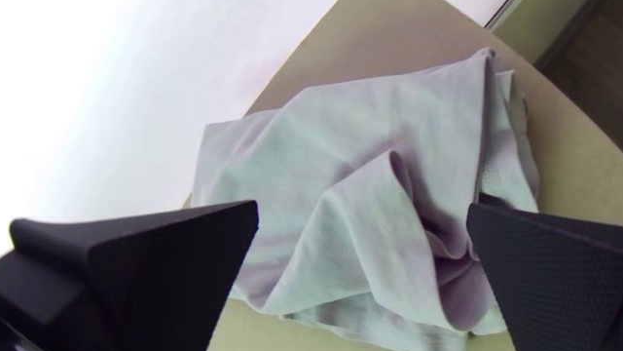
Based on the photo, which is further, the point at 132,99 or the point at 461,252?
the point at 132,99

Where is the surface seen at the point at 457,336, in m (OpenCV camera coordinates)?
(0.086, 0.106, 0.180)

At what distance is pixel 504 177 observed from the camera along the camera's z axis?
140 millimetres

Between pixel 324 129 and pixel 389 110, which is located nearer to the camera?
pixel 389 110

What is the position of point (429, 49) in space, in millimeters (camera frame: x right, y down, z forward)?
(85, -91, 220)

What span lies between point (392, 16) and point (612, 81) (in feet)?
2.977

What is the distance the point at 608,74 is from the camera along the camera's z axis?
25.87 inches

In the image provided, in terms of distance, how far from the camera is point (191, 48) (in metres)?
0.307

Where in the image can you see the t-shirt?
(365, 186)

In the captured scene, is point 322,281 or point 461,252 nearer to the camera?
point 461,252

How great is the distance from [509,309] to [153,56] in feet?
1.116

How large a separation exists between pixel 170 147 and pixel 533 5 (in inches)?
29.10

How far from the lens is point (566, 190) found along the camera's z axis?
0.153 m

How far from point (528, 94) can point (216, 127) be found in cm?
28.3

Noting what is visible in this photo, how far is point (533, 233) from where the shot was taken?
0.208 feet

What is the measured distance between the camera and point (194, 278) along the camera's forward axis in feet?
0.247

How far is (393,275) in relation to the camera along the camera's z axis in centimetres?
14.4

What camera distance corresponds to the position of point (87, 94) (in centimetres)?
28.4
